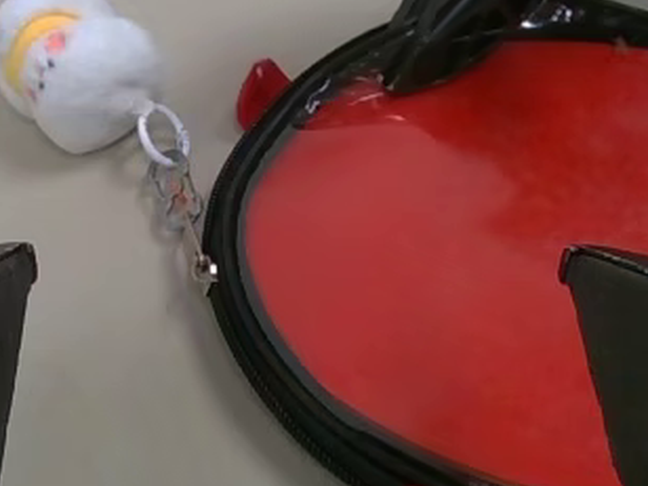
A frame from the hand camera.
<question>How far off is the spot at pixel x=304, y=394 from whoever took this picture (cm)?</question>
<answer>~19.9 cm</answer>
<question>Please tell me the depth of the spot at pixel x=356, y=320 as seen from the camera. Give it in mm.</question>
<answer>~213 mm</answer>
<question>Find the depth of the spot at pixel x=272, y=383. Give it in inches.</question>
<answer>~8.0 in</answer>
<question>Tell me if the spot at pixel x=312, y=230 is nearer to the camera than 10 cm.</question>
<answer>no</answer>
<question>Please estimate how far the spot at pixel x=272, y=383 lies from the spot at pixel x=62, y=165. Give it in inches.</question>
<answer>~4.7 in</answer>
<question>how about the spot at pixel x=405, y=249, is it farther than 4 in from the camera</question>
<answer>yes</answer>
